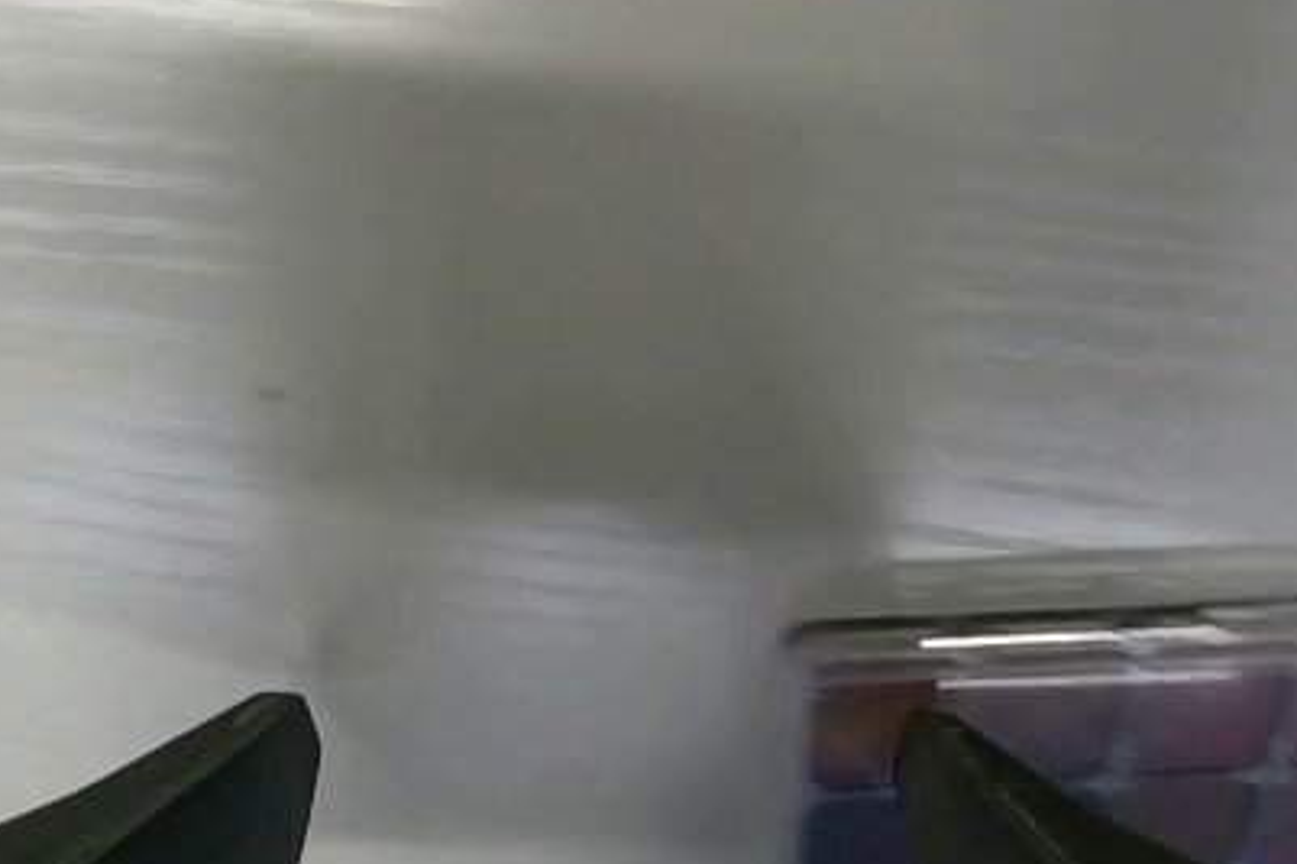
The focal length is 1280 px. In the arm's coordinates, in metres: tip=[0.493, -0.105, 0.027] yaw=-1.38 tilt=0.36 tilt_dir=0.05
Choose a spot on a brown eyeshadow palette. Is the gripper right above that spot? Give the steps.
Brown eyeshadow palette: at (1263, 768)
Spot straight below the gripper: (594, 683)
Gap right in the image ≈ 0.086 m
Gap up in the image ≈ -0.013 m
Image right, in the arm's axes = (cos(yaw), sin(yaw)) = (cos(-1.38), sin(-1.38)) = (0.190, -0.982)
Image up, in the arm's axes = (-sin(yaw), cos(yaw)) = (0.982, 0.190)
Move = gap right * image right + gap up * image up = 0.086 * (0.190, -0.982) + (-0.013) * (0.982, 0.190) = (0.004, -0.087) m
Goal = tip + move = (0.493, -0.105) + (0.004, -0.087) = (0.497, -0.192) m
Length of the move = sqrt(0.004^2 + (-0.087)^2) = 0.087 m
Lined up (within 0.02 m)? 0.087 >= 0.02, so no
